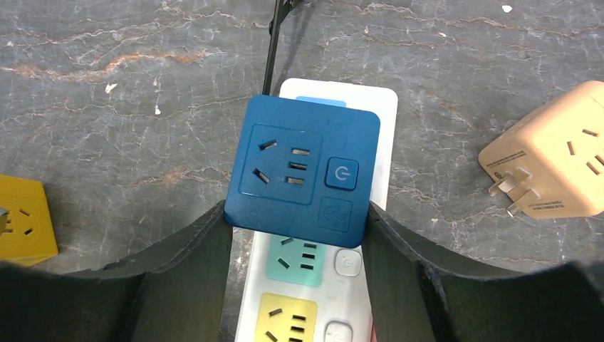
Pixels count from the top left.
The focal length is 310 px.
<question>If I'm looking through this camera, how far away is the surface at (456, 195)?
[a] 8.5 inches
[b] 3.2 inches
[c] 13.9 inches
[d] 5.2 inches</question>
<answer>a</answer>
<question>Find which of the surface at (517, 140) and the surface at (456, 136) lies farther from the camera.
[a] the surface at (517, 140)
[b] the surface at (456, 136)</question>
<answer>b</answer>
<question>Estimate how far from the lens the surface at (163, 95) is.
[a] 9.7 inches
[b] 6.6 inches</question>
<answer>a</answer>
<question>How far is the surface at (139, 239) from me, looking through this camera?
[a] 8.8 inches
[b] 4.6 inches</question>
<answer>a</answer>
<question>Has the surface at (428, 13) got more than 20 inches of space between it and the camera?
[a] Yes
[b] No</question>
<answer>b</answer>
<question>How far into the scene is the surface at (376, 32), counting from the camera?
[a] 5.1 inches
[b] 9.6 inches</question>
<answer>b</answer>
